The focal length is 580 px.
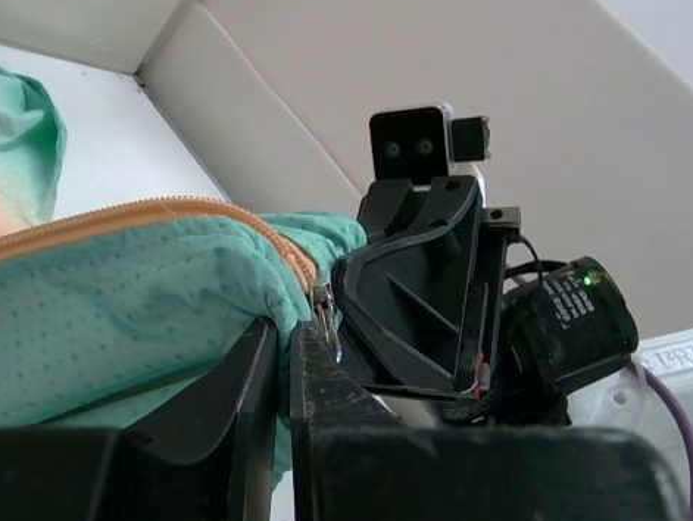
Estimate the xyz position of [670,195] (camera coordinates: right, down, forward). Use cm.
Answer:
(38.0, -7.7, 70.1)

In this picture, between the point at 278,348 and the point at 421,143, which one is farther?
the point at 421,143

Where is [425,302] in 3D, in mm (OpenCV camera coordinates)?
(32, 17, 241)

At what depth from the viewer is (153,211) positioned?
0.14 meters

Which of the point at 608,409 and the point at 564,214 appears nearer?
the point at 608,409

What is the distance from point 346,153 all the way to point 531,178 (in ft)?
0.83

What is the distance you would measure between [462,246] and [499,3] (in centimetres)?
59.0

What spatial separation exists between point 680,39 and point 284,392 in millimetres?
2108

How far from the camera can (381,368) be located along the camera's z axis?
21.9 centimetres

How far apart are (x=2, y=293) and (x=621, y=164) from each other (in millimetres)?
721

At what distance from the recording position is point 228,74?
2.867 feet

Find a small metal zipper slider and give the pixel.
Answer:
(324,309)

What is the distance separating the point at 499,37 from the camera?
0.74m

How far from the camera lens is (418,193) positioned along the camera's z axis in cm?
27.9

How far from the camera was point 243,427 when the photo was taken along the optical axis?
7.9 cm

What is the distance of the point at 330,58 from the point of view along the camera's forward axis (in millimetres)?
818

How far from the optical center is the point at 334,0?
80.5 cm

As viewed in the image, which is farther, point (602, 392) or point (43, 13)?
point (43, 13)
